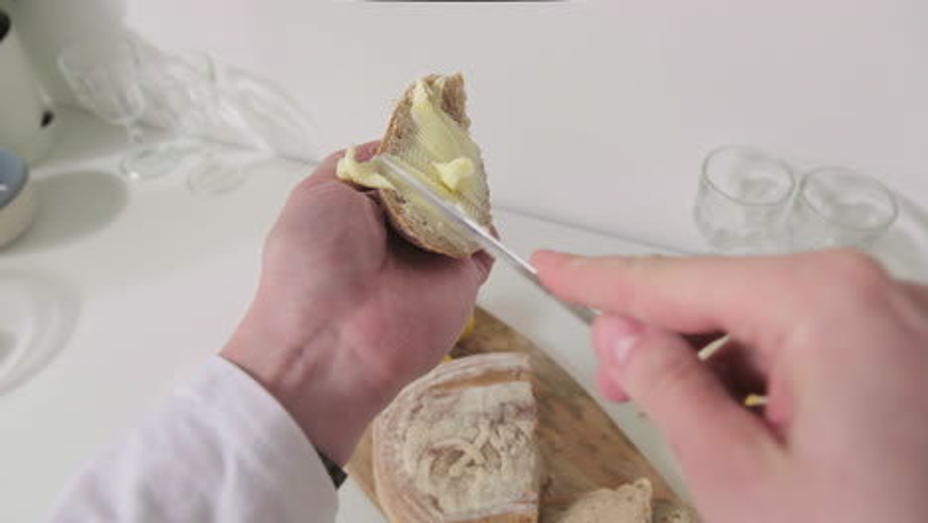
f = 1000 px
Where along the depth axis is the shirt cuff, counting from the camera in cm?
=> 50.0cm
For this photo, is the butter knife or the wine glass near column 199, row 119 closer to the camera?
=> The butter knife
